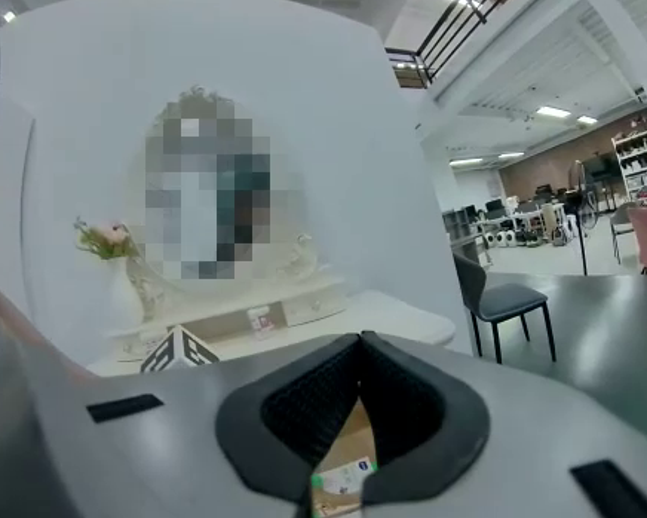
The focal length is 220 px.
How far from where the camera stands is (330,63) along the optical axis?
0.745 metres

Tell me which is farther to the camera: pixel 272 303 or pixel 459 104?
pixel 459 104

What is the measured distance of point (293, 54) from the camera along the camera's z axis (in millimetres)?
713

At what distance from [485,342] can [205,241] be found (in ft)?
5.699

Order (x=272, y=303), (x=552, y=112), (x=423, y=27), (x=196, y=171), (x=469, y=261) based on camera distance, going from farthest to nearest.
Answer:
1. (x=423, y=27)
2. (x=552, y=112)
3. (x=469, y=261)
4. (x=196, y=171)
5. (x=272, y=303)

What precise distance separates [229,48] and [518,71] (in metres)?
3.103

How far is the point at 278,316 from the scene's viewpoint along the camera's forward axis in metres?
0.594

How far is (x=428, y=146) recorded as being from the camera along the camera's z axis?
11.112ft

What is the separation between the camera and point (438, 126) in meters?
2.733

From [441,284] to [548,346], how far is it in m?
1.004

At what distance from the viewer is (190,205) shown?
27.64 inches

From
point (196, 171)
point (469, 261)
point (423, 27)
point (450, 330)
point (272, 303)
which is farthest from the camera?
point (423, 27)

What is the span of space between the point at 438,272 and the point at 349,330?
1.733ft

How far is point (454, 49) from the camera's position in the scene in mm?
1839

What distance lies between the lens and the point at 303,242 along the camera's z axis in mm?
711

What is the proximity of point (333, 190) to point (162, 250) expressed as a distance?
1.977 ft

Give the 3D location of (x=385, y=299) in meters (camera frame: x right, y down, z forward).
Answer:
(0.172, 0.117, 0.625)

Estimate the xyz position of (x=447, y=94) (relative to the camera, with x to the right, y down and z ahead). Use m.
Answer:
(1.590, -2.155, 2.170)

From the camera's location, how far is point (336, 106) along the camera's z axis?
0.748m

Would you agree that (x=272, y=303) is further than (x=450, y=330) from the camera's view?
Yes

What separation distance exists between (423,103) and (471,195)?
97.54 inches

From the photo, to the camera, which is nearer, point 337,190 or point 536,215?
point 337,190

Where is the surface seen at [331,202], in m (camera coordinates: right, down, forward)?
(0.025, -0.190, 0.742)
